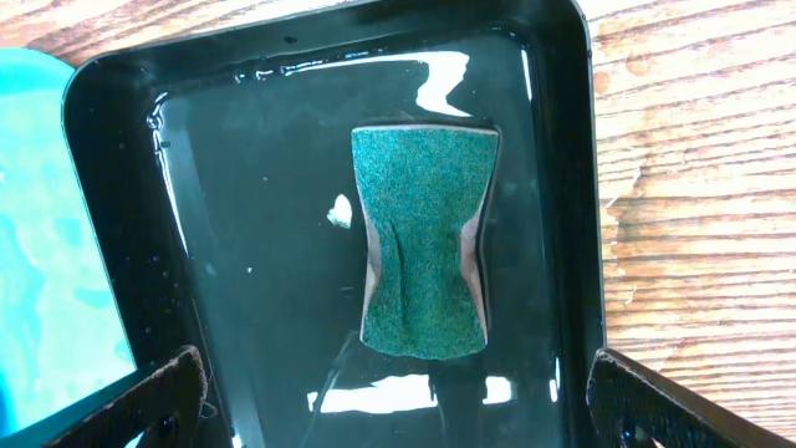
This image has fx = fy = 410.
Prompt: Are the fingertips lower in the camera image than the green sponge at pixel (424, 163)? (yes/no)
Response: Yes.

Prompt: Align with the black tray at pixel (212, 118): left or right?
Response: left

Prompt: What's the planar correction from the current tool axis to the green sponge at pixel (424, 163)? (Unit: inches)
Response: 0.4 to the right, then 1.1 up

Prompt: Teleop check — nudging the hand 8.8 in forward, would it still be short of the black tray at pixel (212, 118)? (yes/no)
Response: No.

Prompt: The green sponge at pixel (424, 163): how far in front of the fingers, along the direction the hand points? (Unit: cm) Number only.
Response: 7.3

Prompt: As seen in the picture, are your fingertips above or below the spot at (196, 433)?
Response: Above.

